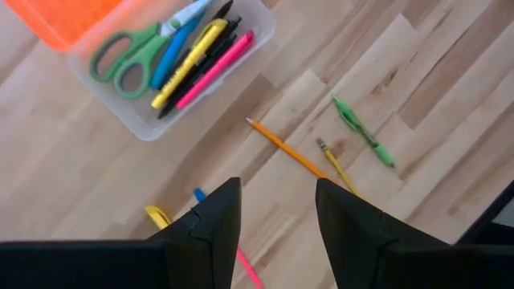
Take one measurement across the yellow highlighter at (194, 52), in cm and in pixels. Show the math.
Actual size: about 13.3 cm
Endpoints: (154, 106), (221, 19)
Apparent size = sqrt((221 - 154)^2 + (106 - 19)^2) = 110 px
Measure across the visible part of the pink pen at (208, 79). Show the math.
Actual size: about 13.2 cm
Endpoints: (179, 109), (253, 34)
Apparent size = sqrt((253 - 179)^2 + (109 - 34)^2) = 105 px
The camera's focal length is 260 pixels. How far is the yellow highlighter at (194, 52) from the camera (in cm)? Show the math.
Depth = focal length * actual size / apparent size = 260 * 13.3 / 110 = 31.4 cm
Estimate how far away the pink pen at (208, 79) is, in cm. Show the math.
Depth = focal length * actual size / apparent size = 260 * 13.2 / 105 = 32.7 cm
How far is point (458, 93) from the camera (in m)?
0.38
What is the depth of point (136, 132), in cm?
32.6
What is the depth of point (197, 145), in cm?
34.4
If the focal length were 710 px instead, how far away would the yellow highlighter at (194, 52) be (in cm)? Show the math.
Depth = focal length * actual size / apparent size = 710 * 13.3 / 110 = 85.8 cm
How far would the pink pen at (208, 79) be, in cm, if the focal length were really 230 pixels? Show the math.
Depth = focal length * actual size / apparent size = 230 * 13.2 / 105 = 28.9 cm
